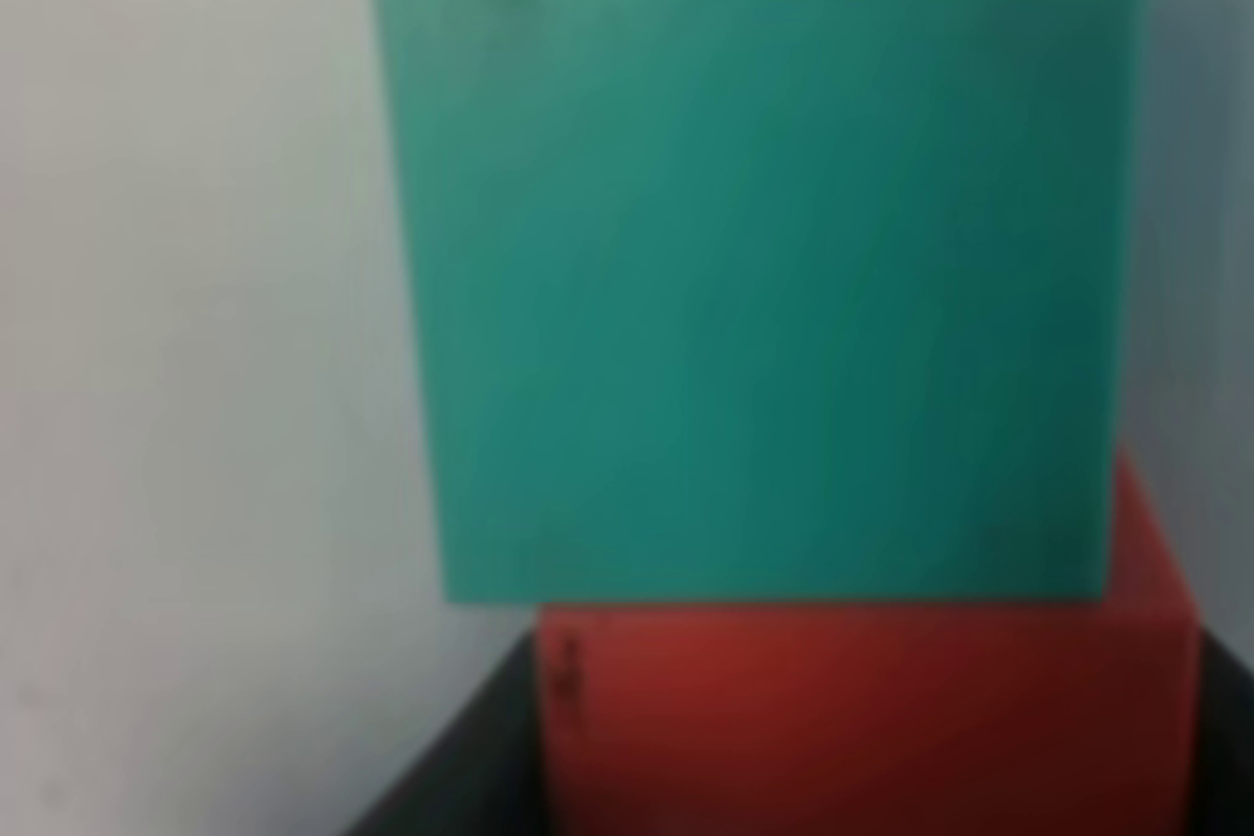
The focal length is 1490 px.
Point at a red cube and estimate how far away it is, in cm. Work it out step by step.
Location: (861, 756)
Opposite edges: (542, 686), (1196, 686)
Span in pixels = 1196 - 542 = 654 px
Real span ≈ 4.1 cm
Distance = focal length × real span / span in pixels = 1490 × 4.1 / 654 = 9.3 cm
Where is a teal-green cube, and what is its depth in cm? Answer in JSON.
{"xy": [765, 242], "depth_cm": 8.2}
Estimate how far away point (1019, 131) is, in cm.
8.2
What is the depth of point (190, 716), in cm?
13.7
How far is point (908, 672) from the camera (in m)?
0.093
